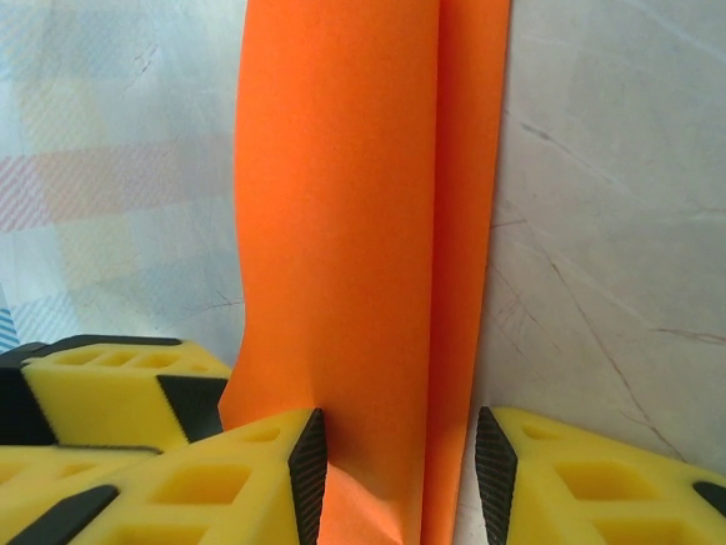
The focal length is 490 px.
Q1. distance from camera to the orange paper at pixel x=372, y=50 (centimeters)? Tell me briefly.
A1. Looks like 7.7 cm.

Q2. Gripper needs to face the orange paper at pixel x=372, y=50. What's the shift across and up/down (centimeters)? Tell me briefly.
A2. It needs 0.5 cm to the left and 6.6 cm up.

